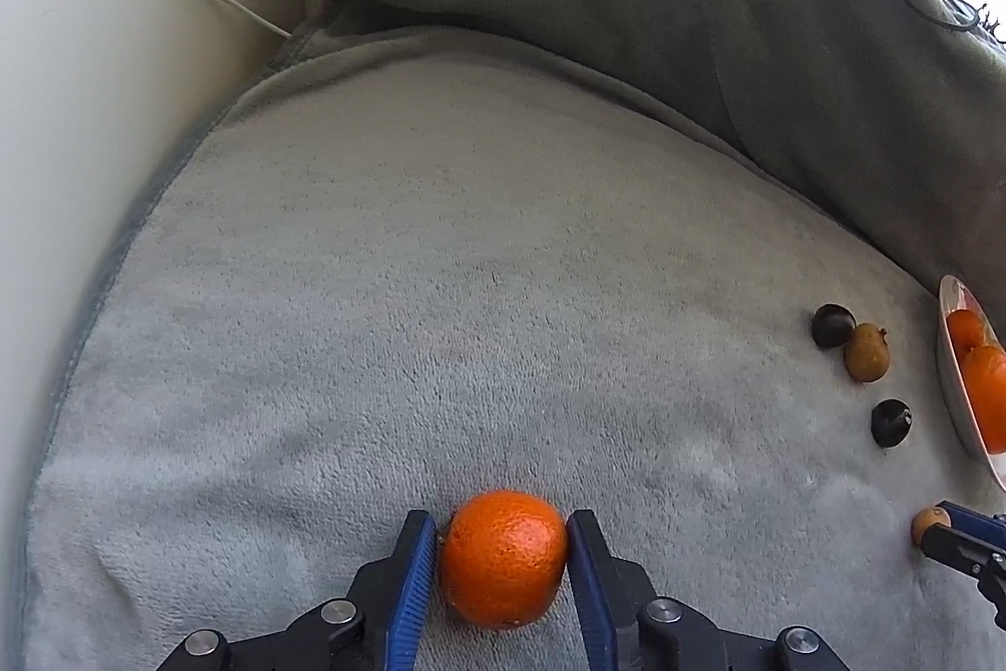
Is the small orange mandarin at <503, 560> narrow enough to fit between fingers with a 0.02 m opening?
(A) Yes (B) No
Answer: B
With the camera as the reference point, is the pale grey plush cushion at <435, 294> closer or farther than the small orange mandarin at <503, 560>?
(A) closer (B) farther
Answer: B
Toward the small orange mandarin at <503, 560>, does the pale grey plush cushion at <435, 294> need to move up or down in the image?
(A) up (B) down
Answer: B
